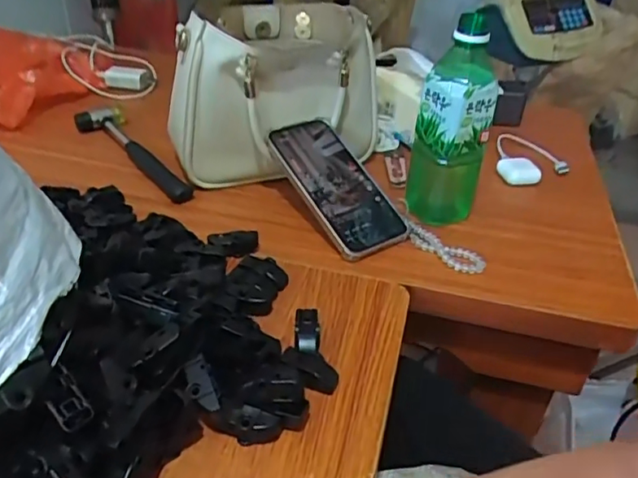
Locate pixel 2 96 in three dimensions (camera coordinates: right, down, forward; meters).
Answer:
(-0.387, -0.174, 0.684)

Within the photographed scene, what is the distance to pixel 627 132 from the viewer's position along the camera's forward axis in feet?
6.52

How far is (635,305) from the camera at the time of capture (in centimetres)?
48.2

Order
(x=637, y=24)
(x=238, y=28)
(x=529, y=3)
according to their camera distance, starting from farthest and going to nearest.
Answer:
(x=637, y=24) > (x=529, y=3) > (x=238, y=28)

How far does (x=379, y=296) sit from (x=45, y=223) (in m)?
0.27

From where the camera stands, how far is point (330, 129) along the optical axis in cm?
60.4

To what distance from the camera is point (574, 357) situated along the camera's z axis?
530 mm

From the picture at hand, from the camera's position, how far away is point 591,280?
0.52m

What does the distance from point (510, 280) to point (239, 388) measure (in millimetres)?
274

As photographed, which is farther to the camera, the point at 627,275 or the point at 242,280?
the point at 627,275

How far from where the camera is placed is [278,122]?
609 millimetres

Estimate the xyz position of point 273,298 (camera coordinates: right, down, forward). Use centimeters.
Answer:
(-3.9, 5.0, 47.0)

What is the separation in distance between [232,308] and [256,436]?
0.11 meters

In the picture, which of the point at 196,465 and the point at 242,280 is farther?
the point at 242,280

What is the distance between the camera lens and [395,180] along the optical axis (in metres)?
0.64

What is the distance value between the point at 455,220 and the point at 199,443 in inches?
13.80

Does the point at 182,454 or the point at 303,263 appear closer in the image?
the point at 182,454

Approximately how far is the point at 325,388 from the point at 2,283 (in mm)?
220

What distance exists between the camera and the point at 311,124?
59.9cm

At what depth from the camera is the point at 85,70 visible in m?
0.82

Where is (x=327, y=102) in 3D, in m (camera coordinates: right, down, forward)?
(0.009, -0.147, 0.602)

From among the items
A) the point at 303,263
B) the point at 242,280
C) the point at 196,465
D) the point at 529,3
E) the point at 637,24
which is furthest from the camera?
the point at 637,24

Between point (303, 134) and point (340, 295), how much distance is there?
0.19 m
